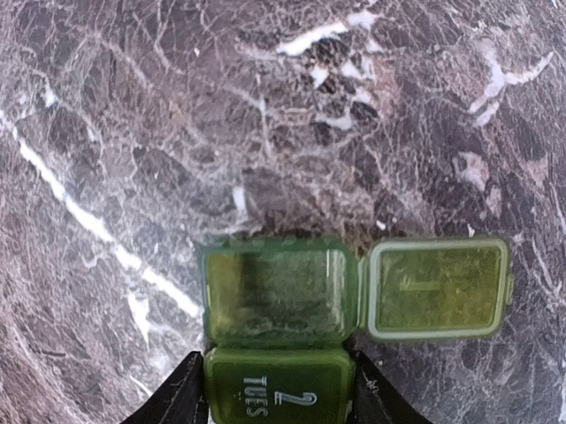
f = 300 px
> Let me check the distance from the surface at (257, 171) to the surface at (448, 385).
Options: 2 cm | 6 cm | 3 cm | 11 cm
11 cm
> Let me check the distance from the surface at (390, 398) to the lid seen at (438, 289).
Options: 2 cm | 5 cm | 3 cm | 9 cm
3 cm
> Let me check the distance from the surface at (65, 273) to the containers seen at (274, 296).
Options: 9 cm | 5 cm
9 cm
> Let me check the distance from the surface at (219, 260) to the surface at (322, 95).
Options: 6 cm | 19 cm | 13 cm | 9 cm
6 cm
